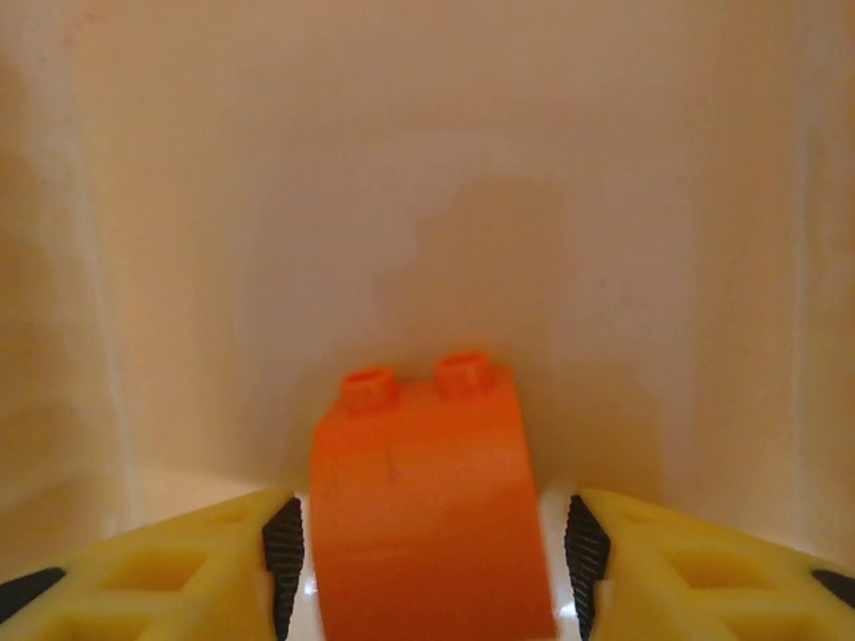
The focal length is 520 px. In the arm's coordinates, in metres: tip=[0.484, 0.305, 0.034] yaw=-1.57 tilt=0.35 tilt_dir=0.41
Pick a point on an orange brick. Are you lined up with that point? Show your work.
Orange brick: pixel (428, 508)
Where the gripper would land: (435, 512)
Gap right in the image ≈ 0.002 m
Gap up in the image ≈ 0.013 m
Image right, in the arm's axes = (cos(yaw), sin(yaw)) = (cos(-1.57), sin(-1.57)) = (0.001, -1.000)
Image up, in the arm's axes = (-sin(yaw), cos(yaw)) = (1.000, 0.001)
Move = gap right * image right + gap up * image up = 0.002 * (0.001, -1.000) + 0.013 * (1.000, 0.001) = (0.013, -0.002) m
Target = tip + move = (0.484, 0.305) + (0.013, -0.002) = (0.497, 0.303) m
Distance to move = sqrt(0.013^2 + (-0.002)^2) = 0.013 m
Lined up (within 0.02 m)? 0.013 < 0.02, so yes
